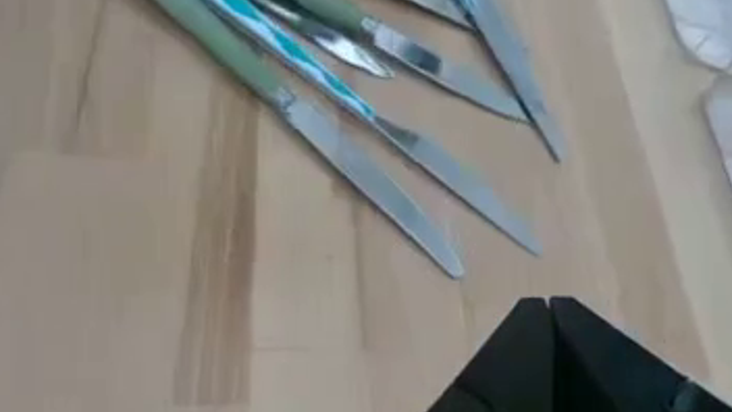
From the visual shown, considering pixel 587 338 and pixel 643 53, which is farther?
pixel 643 53

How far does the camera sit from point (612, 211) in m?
0.368

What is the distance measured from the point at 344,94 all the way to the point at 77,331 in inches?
6.28

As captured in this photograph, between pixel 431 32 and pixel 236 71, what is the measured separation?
0.123 meters

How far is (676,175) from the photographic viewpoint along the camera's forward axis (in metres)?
0.401

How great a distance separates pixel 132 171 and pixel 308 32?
4.73 inches

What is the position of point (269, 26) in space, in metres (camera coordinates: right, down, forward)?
(-0.046, -0.089, 0.347)

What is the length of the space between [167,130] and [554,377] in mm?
262

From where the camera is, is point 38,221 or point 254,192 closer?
point 38,221

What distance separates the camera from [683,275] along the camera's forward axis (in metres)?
0.360

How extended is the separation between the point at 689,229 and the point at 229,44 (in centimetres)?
27.6

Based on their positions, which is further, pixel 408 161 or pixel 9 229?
pixel 408 161

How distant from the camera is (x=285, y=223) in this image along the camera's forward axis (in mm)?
305

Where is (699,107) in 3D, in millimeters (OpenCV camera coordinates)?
(236, -70, 445)

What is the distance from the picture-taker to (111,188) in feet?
0.952

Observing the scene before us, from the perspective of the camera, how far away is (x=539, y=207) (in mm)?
353

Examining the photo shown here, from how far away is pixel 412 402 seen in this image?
280 mm

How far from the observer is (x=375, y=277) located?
0.998 ft

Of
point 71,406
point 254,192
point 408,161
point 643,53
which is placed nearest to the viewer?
point 71,406

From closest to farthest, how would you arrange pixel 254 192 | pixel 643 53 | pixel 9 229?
pixel 9 229
pixel 254 192
pixel 643 53

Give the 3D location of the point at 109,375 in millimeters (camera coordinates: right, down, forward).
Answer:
(-88, 59, 254)

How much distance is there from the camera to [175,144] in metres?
0.308

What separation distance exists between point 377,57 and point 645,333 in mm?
205
